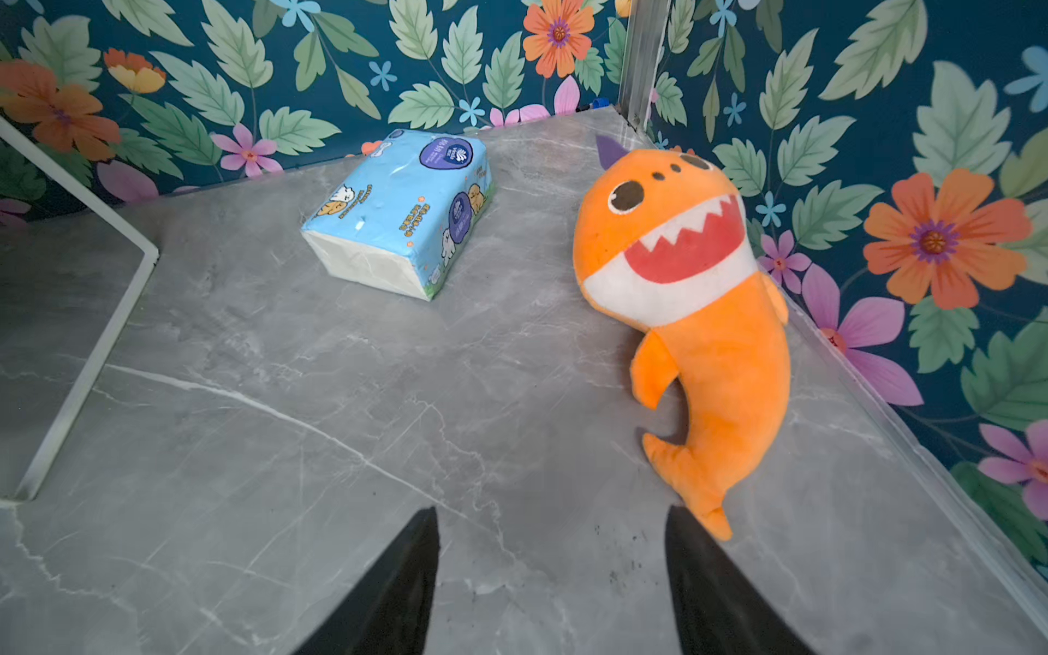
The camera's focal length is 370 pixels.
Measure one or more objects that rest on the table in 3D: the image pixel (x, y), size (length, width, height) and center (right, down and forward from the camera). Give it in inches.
orange shark plush toy: [662, 249], [9.0, 3.9, 4.1], [3.8, -0.6, 9.1] in

